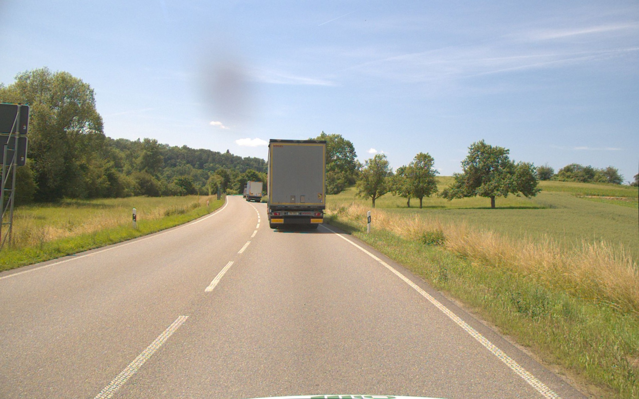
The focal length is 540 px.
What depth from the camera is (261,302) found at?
26.0 ft

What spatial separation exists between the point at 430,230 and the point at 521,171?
42953 millimetres

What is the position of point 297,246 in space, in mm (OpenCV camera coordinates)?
(-856, 1521, 16910)

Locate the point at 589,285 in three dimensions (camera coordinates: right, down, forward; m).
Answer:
(4.06, 1.30, 8.22)

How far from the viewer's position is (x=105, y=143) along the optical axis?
68.6 meters

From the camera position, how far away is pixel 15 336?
231 inches

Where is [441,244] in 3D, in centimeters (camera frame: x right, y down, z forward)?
(358, 140, 1650)

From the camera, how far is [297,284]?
958 centimetres

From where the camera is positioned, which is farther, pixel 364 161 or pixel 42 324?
pixel 364 161

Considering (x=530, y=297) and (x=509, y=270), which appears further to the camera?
(x=509, y=270)

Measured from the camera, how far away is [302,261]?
13.0 meters

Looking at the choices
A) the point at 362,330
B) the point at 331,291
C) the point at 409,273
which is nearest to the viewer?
the point at 362,330

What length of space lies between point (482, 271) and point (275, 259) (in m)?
4.96

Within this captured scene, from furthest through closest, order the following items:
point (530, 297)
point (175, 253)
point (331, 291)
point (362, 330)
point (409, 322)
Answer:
1. point (175, 253)
2. point (331, 291)
3. point (530, 297)
4. point (409, 322)
5. point (362, 330)

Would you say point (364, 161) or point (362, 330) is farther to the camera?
point (364, 161)

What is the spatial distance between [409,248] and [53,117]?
52.5m

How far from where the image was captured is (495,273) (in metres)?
11.1

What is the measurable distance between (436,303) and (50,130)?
210 ft

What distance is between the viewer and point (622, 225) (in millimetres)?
33963

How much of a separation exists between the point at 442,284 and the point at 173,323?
5097mm

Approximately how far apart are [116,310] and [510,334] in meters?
5.07

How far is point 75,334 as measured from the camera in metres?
5.88

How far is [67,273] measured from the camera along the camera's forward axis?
1059 centimetres
